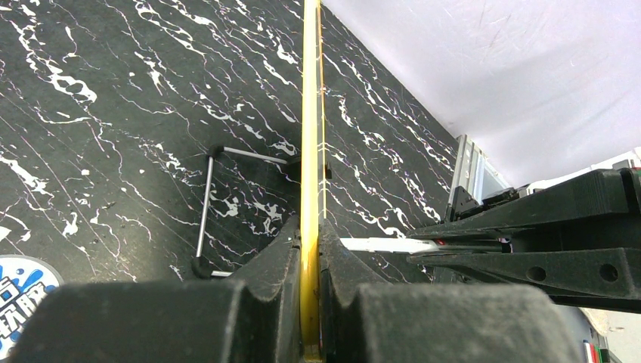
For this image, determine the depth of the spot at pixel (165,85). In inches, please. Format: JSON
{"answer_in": 15.6}

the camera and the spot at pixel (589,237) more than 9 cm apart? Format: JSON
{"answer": true}

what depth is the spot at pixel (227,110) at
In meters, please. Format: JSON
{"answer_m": 0.434}

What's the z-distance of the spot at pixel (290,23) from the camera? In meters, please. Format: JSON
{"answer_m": 0.600}

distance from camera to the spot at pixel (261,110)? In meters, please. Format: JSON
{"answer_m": 0.469}

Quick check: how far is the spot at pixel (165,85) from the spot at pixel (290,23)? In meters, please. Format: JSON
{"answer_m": 0.303}

